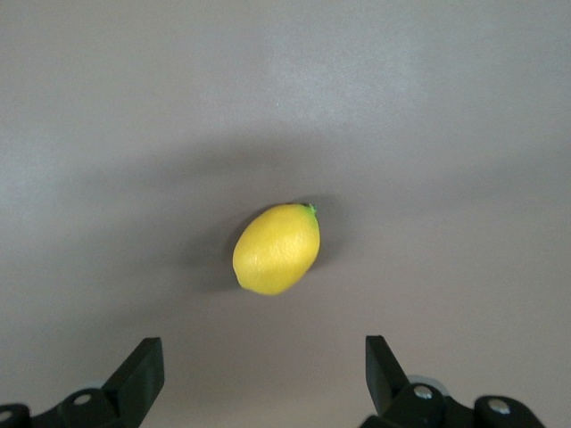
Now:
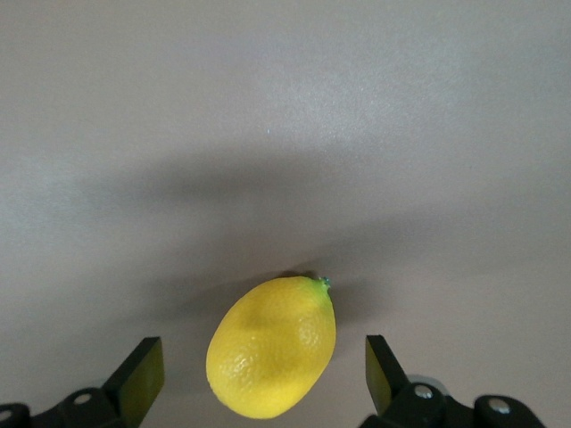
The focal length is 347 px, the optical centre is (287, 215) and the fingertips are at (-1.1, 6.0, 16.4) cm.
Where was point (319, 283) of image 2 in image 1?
[309, 208]
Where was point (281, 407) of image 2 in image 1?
[282, 286]
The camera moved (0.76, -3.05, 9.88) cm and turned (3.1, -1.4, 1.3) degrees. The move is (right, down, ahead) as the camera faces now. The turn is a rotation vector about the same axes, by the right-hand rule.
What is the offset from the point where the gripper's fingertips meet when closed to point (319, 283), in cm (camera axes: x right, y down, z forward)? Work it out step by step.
Match in image 1: (309, 208)
Lens distortion: small
With the camera's turn undone = (309, 208) rotated by (-3.1, 1.4, -1.3) degrees = (318, 226)
Shift in y = 226 - 283 = -57 px
Pixels from centre = 226 - 215 = 11 px
Depth = (focal length · move down - pixels from centre · move ahead) / shift = (347 · (-3.05) - 11 · 9.88) / (-57) = (-1058.35 - 108.68) / (-57) = -1167.03 / (-57) = 20.5 cm
Right of the camera = (x - centre x) · depth / focal length = (319 - 287) · 20.5 / 347 = 1.9 cm
Down from the camera = (y - centre y) · depth / focal length = (283 - 215) · 20.5 / 347 = 4.0 cm
From the fingertips = (right, down, depth) - fingertips = (1.9, 4.0, 20.5) - (-1.1, 6.0, 16.4) = (3.0, -2.0, 4.1) cm
Would closing now pinch that exact spot? no
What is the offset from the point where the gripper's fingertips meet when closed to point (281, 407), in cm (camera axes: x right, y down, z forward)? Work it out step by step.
Match in image 1: (282, 286)
Lens distortion: small
With the camera's turn undone = (282, 286) rotated by (-3.1, 1.4, -1.3) degrees = (292, 306)
Shift in y = 306 - 407 = -101 px
Pixels from centre = 306 - 215 = 91 px
Depth = (focal length · move down - pixels from centre · move ahead) / shift = (347 · (-3.05) - 91 · 9.88) / (-101) = (-1058.35 - 899.08) / (-101) = -1957.43 / (-101) = 19.4 cm
Right of the camera ≈ -0.4 cm
Down from the camera ≈ 10.9 cm
From the fingertips = (right, down, depth) - fingertips = (-0.4, 10.9, 19.4) - (-1.1, 6.0, 16.4) = (0.7, 4.9, 3.0) cm
Would closing now pinch that exact spot? no
